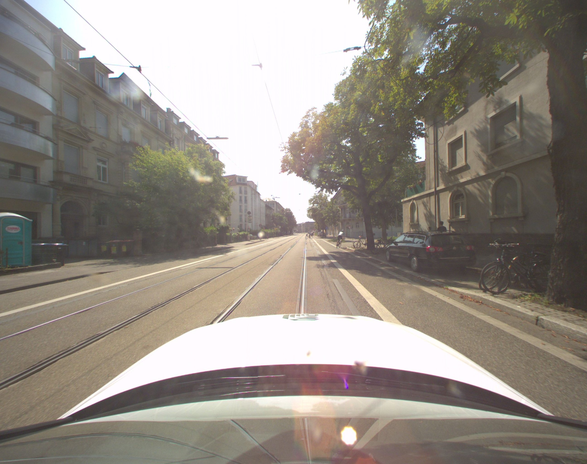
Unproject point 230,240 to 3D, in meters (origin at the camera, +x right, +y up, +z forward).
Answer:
(-9.90, -1.44, 32.53)

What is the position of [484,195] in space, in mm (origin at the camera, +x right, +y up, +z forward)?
(9284, 1736, 10919)

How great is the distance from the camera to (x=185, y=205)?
18.6m

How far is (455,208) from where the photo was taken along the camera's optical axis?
43.8 feet

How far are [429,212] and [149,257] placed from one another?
19.6m

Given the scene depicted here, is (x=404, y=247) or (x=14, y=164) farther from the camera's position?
(x=14, y=164)

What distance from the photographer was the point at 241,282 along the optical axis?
21.6 feet

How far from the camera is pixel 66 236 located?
16.0m

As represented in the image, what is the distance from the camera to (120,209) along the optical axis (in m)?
16.3

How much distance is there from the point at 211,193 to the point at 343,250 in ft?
47.5

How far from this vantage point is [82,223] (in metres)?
17.0

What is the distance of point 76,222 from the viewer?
1666cm

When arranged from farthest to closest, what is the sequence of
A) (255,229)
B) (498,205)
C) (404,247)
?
(255,229) > (498,205) > (404,247)

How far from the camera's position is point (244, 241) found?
39089mm

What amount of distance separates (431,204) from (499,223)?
5.70 meters

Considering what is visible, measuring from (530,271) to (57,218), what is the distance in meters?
23.7

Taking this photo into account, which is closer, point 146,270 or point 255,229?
point 146,270

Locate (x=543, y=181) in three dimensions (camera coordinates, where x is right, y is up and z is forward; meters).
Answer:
(9.16, 1.83, 8.18)

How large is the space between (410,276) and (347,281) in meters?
2.39

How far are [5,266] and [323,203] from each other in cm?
5116

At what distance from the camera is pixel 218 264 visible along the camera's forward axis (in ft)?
36.1

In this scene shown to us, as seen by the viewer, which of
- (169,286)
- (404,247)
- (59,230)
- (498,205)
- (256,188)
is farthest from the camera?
(256,188)
